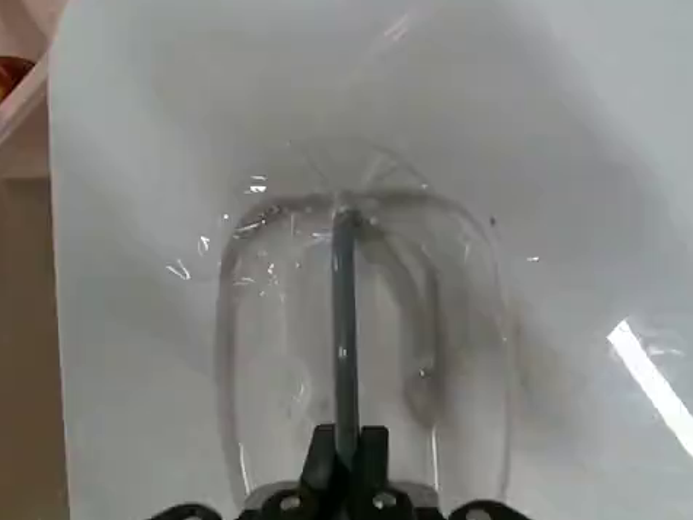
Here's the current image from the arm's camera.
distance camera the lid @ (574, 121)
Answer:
It's about 16.3 cm away.
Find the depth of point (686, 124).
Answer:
Maybe 15.3 cm.
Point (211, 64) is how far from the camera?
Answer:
Around 19.1 cm.
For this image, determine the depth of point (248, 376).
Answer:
It's 20.3 cm away.
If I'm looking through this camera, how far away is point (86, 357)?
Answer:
Roughly 20.0 cm.
